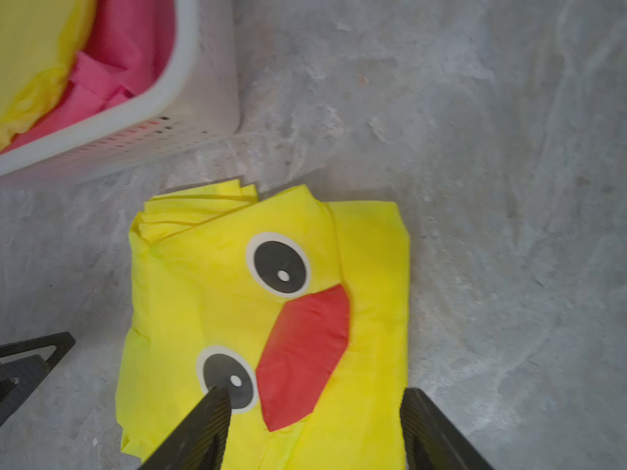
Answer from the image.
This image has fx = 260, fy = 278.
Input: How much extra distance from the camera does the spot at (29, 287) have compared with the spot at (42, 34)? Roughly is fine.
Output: The depth of the spot at (29, 287) exceeds that of the spot at (42, 34) by 8 inches.
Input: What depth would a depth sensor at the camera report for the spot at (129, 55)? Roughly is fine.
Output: In this image, the depth of the spot at (129, 55) is roughly 7 inches.
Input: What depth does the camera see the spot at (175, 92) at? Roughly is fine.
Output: The spot at (175, 92) is at a depth of 6 inches.
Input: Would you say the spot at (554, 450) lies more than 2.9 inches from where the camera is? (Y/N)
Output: Y
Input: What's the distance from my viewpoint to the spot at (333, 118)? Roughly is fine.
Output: Measured from the camera, the spot at (333, 118) is 9 inches away.
